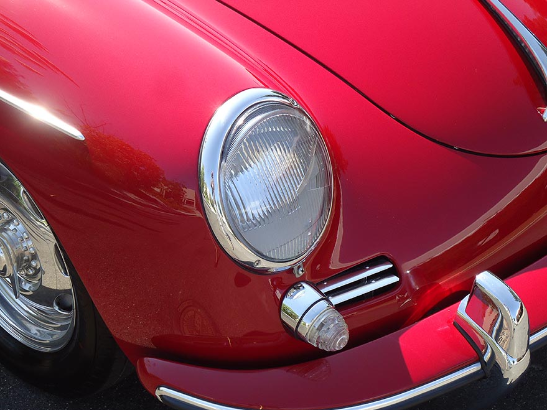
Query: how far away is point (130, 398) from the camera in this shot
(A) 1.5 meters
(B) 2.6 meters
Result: (A) 1.5 meters
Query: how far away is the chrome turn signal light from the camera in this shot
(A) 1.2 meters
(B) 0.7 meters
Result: (A) 1.2 meters
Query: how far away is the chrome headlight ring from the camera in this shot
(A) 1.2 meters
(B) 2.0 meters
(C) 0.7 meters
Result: (A) 1.2 meters
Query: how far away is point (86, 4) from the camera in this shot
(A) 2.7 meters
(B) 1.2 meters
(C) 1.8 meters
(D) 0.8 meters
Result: (B) 1.2 meters
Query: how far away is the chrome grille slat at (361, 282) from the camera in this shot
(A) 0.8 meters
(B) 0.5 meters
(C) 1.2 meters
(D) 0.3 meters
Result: (C) 1.2 meters
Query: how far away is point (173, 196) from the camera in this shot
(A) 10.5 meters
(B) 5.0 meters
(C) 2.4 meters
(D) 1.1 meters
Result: (D) 1.1 meters
